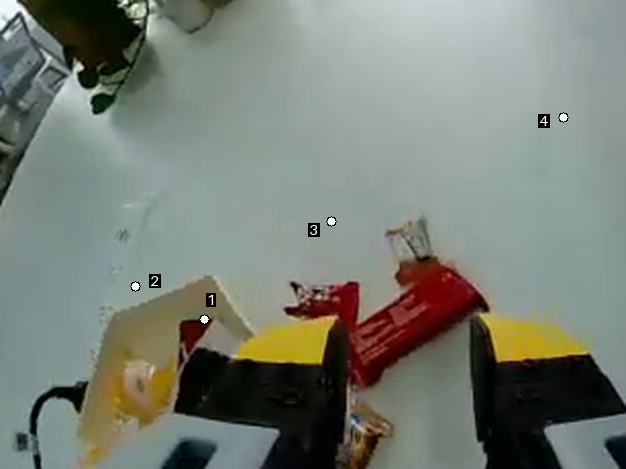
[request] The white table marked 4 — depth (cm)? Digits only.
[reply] 22.6
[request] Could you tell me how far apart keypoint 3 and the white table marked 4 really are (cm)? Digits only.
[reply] 16.7
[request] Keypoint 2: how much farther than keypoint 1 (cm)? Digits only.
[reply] 8.0
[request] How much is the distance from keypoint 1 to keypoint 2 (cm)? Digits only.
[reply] 11.8
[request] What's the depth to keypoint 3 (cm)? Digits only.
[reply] 28.9
